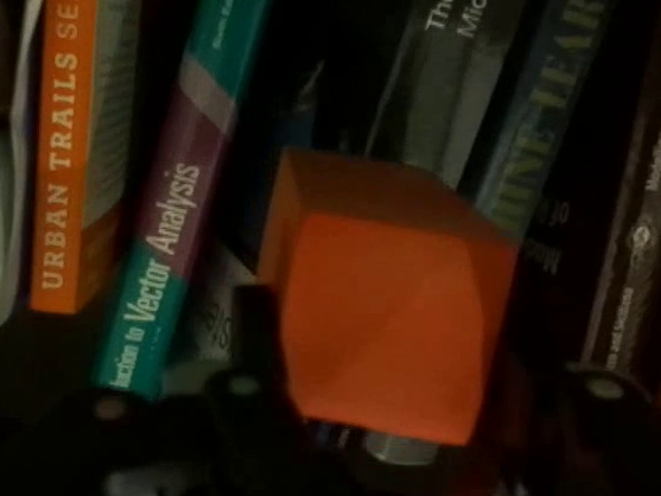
Q1. Looking at this photo, what's the depth of point (461, 407) in cm? Answer in JSON.
A1. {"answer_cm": 14.9}

Q2. Say the depth of point (7, 189). Report lengths in cm. Answer in JSON.
A2. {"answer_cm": 22.0}

Q3. Find the distance between point (370, 376) and the camera. Report lengths in cm. Answer in JSON.
A3. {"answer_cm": 14.7}

Q4. how far apart point (370, 376) and point (630, 167)
Report lengths in cm. Answer in JSON.
A4. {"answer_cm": 16.2}

Q5. Would you say point (281, 126) or point (450, 415) is farther from the camera? Answer in JSON.
A5. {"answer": "point (281, 126)"}

Q6. Point (630, 167) or point (24, 67): which one is nearer the camera? Answer in JSON.
A6. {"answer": "point (24, 67)"}

Q7. how far between point (281, 126) and point (24, 67)
Report lengths in cm. Answer in JSON.
A7. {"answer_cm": 8.9}

